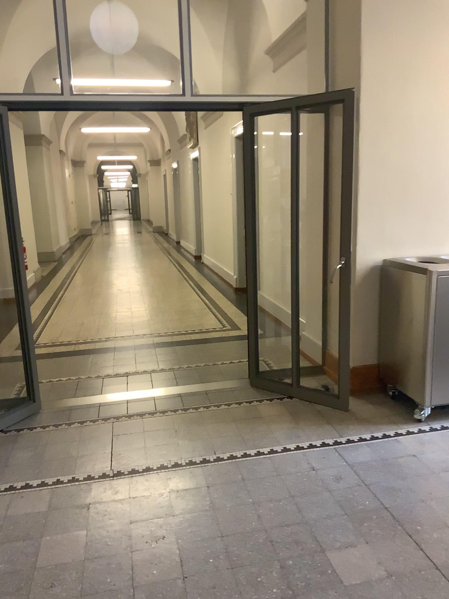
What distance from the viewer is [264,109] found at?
3467 mm

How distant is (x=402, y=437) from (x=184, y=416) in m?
1.42

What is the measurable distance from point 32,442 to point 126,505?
991 millimetres

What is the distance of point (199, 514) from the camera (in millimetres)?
2375

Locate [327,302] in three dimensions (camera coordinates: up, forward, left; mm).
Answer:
(-63, 3477, -727)

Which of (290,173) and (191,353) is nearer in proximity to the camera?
(290,173)

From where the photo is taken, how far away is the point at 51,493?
2.58 meters

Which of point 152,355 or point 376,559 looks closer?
point 376,559

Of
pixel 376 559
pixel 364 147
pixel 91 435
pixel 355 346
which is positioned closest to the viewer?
pixel 376 559

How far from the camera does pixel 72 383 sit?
408 centimetres

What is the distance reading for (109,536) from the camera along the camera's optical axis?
2246mm

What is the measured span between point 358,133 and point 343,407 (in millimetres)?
1852

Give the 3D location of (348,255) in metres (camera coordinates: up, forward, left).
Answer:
(0.25, 3.26, -0.82)

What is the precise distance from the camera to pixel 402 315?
10.8 feet

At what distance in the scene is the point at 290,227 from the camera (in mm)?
3846

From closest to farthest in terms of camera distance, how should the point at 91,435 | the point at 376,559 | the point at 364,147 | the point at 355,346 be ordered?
the point at 376,559, the point at 91,435, the point at 364,147, the point at 355,346

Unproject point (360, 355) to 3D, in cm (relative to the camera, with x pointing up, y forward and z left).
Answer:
(-48, 378, -104)

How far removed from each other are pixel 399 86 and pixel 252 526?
2.92m

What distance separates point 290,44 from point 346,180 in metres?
2.26

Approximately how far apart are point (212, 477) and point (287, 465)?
1.41 ft

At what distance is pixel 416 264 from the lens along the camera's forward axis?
11.2ft

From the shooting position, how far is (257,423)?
10.8ft

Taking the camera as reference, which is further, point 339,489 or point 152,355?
point 152,355
